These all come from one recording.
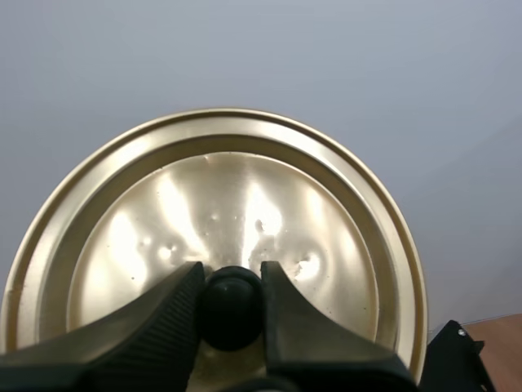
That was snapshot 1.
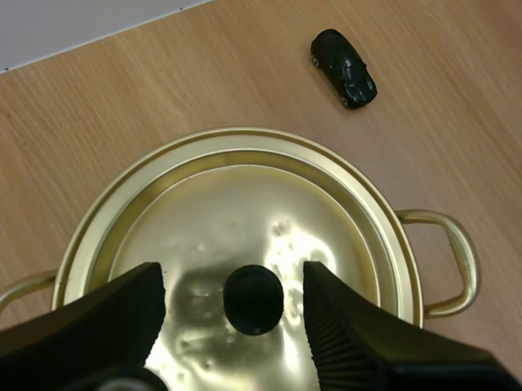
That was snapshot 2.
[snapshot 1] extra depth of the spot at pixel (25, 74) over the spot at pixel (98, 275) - 112 millimeters
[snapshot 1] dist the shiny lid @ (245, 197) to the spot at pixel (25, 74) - 230 millimeters
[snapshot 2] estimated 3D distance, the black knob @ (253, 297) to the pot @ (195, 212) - 51 millimeters
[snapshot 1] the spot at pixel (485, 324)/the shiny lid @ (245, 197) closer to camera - the shiny lid @ (245, 197)
